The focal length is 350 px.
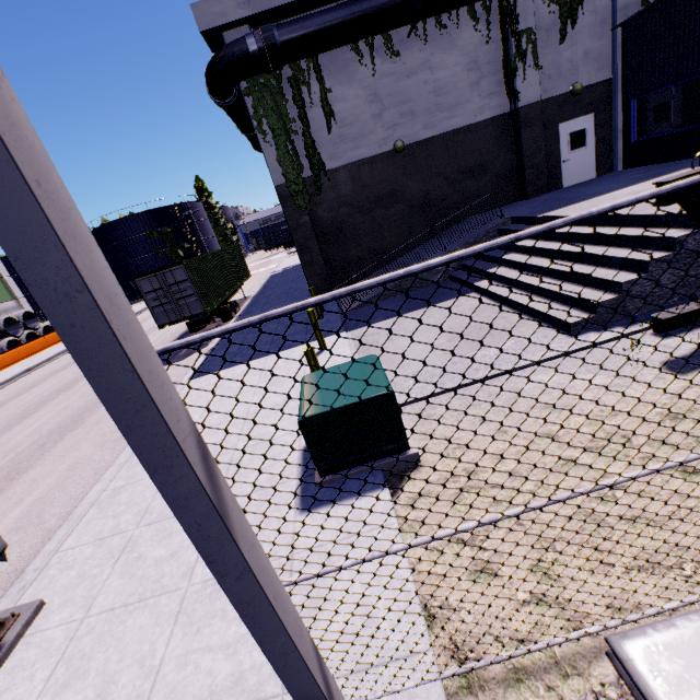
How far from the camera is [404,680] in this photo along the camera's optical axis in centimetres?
265

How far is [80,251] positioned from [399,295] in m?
12.0

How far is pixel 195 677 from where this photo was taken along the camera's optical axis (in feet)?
10.2

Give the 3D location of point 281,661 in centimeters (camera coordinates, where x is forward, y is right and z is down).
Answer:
(187, -36, 166)

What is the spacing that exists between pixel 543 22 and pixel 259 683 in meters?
19.7

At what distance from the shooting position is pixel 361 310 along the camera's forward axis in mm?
12492

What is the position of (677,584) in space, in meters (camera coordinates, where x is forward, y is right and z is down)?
(2.82, 2.64, 1.89)

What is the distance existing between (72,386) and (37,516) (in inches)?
441

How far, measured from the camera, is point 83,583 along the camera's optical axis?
4480 millimetres

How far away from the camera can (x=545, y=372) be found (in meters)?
5.98

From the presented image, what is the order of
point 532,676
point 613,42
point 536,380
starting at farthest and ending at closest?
1. point 613,42
2. point 536,380
3. point 532,676

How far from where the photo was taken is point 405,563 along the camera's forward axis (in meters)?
3.48

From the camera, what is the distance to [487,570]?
3338mm

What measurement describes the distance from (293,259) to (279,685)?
128ft

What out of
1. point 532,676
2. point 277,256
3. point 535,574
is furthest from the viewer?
point 277,256

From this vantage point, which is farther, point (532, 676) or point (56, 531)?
point (56, 531)

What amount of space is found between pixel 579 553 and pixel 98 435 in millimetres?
10983

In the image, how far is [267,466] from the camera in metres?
5.61

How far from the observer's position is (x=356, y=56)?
13039mm

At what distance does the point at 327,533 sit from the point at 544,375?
433 centimetres

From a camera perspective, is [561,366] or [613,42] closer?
[561,366]

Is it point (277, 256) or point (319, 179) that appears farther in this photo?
point (277, 256)

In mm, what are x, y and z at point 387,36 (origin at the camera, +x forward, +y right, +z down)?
(12867, 1387, -11520)
